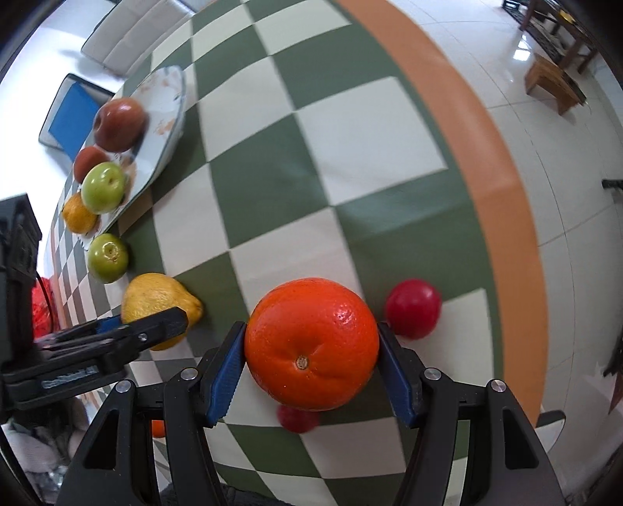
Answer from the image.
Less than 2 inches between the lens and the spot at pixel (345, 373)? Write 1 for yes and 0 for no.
0
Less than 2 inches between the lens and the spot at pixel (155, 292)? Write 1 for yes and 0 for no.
0
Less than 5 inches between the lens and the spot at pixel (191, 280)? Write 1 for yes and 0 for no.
0
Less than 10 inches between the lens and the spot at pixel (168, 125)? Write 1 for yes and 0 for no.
1
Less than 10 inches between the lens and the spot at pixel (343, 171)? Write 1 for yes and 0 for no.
1
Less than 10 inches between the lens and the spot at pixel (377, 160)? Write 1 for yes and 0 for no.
1
